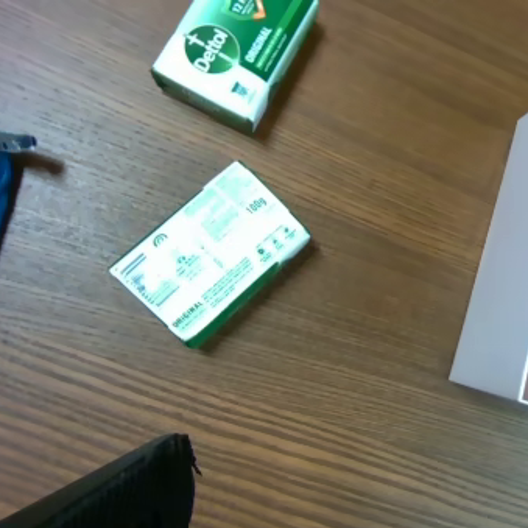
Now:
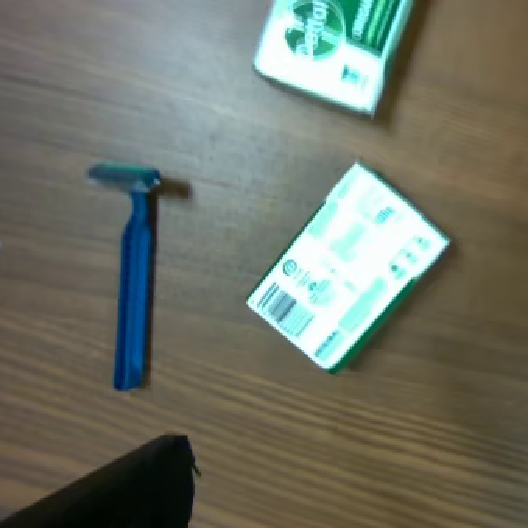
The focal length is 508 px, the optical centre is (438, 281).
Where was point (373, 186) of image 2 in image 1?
[249, 179]
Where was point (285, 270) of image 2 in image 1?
[156, 242]
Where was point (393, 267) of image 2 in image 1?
[260, 250]
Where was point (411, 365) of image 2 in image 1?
[265, 353]
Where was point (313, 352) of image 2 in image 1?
[173, 322]
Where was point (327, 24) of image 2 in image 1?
[225, 48]
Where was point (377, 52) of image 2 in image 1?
[264, 77]
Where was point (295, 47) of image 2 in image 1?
[193, 60]
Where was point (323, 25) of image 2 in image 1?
[220, 48]
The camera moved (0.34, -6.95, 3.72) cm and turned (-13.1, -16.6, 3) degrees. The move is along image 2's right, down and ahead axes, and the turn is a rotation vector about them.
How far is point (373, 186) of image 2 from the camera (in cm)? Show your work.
Match in image 1: (249, 179)
Lens distortion: small
With the camera's turn undone = (249, 179) rotated by (13.1, 16.6, -3) degrees = (389, 67)
Disparity in y = 67 - 186 = -119 px
Pixels from centre = 67 - 281 = -214 px
Depth = (focal length · move down - pixels from centre · move ahead) / disparity = (508 · (-6.95) - (-214) · 3.72) / (-119) = (-3530.6 - (-796.08)) / (-119) = -2734.52 / (-119) = 23.0 cm
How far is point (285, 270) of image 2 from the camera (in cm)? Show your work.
Match in image 1: (156, 242)
Lens distortion: small
With the camera's turn undone = (156, 242) rotated by (13.1, 16.6, -3) degrees = (315, 142)
Disparity in y = 142 - 270 = -128 px
Pixels from centre = 142 - 281 = -139 px
Depth = (focal length · move down - pixels from centre · move ahead) / disparity = (508 · (-6.95) - (-139) · 3.72) / (-128) = (-3530.6 - (-517.08)) / (-128) = -3013.52 / (-128) = 23.5 cm
